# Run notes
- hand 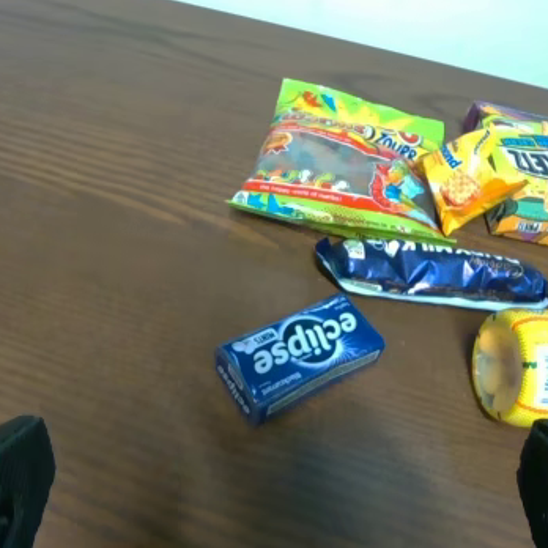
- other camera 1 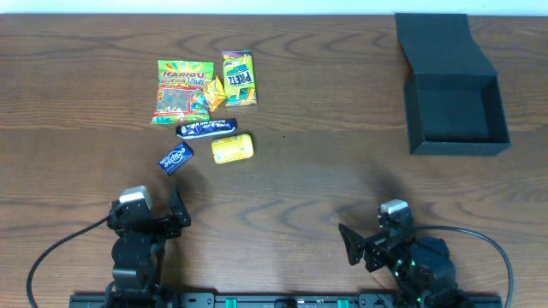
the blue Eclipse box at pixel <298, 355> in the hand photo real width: 3.9 cm
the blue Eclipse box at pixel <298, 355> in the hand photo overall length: 8.0 cm
